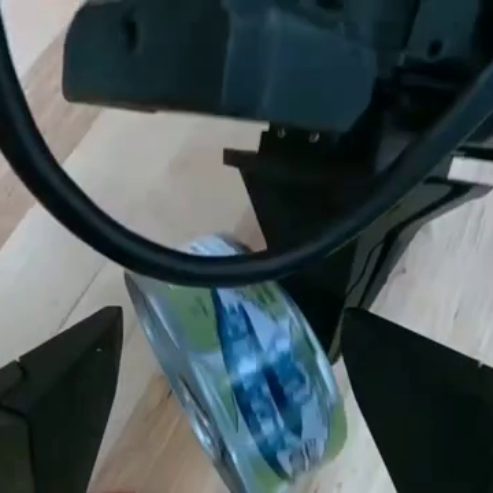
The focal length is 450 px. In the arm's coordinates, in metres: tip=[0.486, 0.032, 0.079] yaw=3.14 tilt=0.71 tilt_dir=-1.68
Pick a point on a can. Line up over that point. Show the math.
Can: pixel (240, 355)
Spot straight below the gripper: (228, 329)
Offset right in the picture ≈ 0.003 m
Offset up in the picture ≈ -0.007 m
Picture right, in the arm's axes = (cos(yaw), sin(yaw)) = (cos(3.14), sin(3.14)) = (-1.000, 0.002)
Picture up, in the arm's axes = (-sin(yaw), cos(yaw)) = (-0.002, -1.000)
Move = offset right · picture right + offset up · picture up = 0.003 · (-1.000, 0.002) + (-0.007) · (-0.002, -1.000) = (-0.003, 0.007) m
Goal = tip + move = (0.486, 0.032) + (-0.003, 0.007) = (0.483, 0.039) m
Distance to move = √((-0.003)² + 0.007²) = 0.008 m
Lined up before the move (within 0.02 m)? 0.008 < 0.02, so yes
